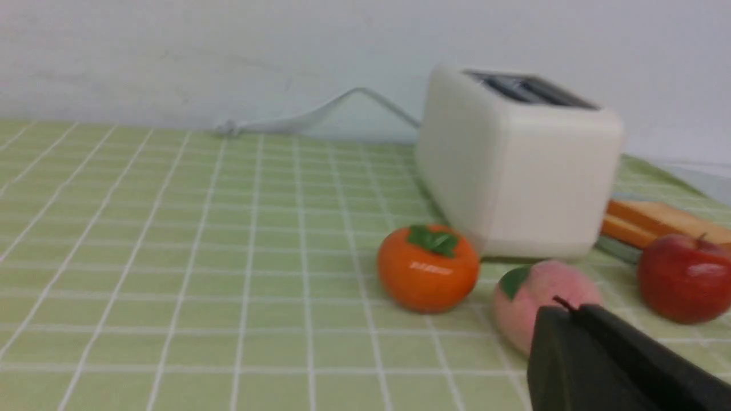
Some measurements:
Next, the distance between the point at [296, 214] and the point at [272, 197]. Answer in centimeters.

4.7

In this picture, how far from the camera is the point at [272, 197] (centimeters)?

56.8

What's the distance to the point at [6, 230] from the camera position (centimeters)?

44.2

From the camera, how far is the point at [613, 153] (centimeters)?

45.2

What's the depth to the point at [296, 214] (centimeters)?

53.7

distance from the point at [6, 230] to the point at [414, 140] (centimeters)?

56.7

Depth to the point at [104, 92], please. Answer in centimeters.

74.6

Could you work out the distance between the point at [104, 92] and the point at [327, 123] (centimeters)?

32.3

